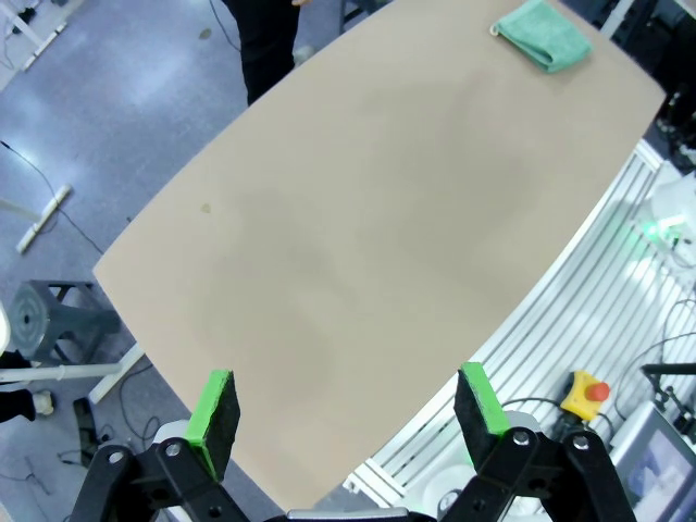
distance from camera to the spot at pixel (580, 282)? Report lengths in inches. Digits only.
28.7
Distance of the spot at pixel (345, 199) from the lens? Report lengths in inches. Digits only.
25.8
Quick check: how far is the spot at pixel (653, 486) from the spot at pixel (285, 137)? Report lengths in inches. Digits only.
41.8
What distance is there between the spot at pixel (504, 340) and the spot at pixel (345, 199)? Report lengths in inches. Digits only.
16.1
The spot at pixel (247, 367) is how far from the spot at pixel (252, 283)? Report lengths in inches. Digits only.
5.4
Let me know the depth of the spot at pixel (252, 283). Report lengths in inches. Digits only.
25.2
